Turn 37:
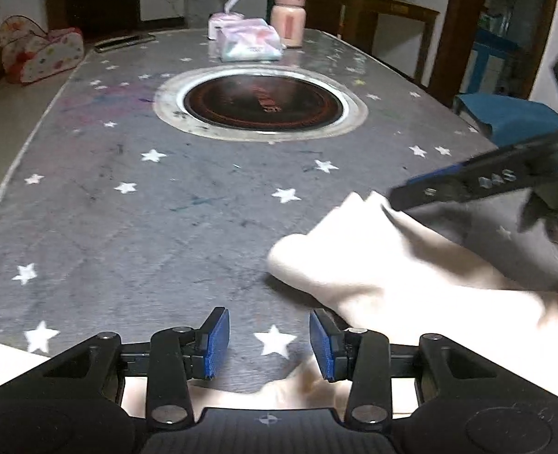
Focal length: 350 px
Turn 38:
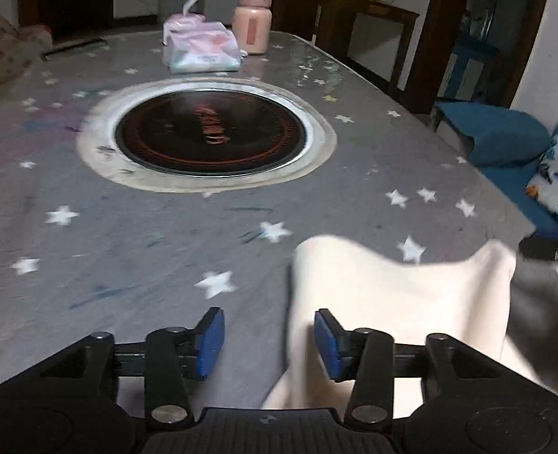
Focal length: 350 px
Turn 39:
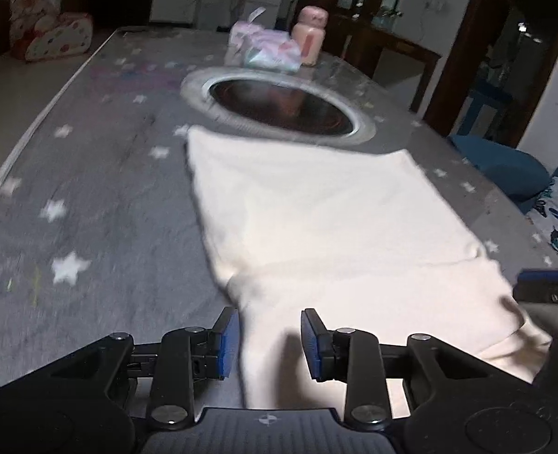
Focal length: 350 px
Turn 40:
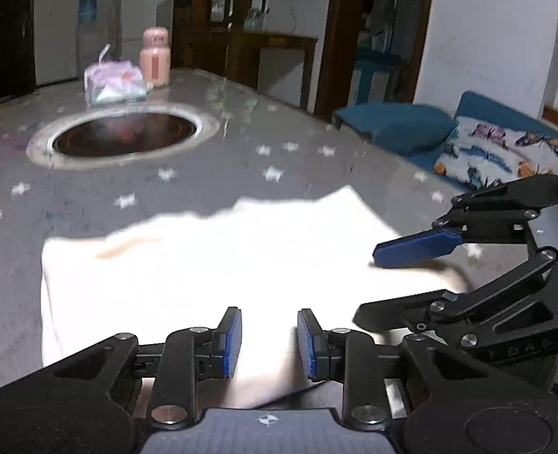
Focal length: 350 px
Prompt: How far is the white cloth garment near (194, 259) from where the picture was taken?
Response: 0.226 metres.

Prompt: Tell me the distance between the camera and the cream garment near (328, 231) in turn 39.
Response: It's roughly 0.279 metres from the lens.

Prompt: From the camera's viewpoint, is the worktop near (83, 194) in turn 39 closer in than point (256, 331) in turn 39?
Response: No

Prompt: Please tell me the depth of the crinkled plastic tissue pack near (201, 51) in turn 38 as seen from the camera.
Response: Depth: 0.513 metres.

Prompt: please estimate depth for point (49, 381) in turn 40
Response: Point (49, 381) in turn 40 sits about 0.059 metres away.

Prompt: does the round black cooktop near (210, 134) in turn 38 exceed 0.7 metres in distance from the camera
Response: No

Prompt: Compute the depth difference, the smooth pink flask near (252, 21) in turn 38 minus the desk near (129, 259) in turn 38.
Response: 0.368 metres farther.

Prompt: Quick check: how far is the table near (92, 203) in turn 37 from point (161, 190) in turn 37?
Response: Close to 0.067 metres.

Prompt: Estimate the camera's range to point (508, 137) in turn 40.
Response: About 1.315 metres.

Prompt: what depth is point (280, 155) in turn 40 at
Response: The camera is 0.447 metres from point (280, 155) in turn 40.

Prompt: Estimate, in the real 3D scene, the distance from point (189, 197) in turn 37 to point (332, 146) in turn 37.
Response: ~0.183 metres

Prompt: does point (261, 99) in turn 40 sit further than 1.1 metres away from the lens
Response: No

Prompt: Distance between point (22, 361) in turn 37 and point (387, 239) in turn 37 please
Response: Roughly 0.277 metres.

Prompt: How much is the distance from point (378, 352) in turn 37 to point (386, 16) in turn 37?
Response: My estimate is 3.214 metres.

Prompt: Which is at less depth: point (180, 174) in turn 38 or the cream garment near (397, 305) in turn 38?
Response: The closer one is the cream garment near (397, 305) in turn 38.

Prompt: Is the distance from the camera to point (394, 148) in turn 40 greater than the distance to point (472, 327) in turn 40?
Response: Yes

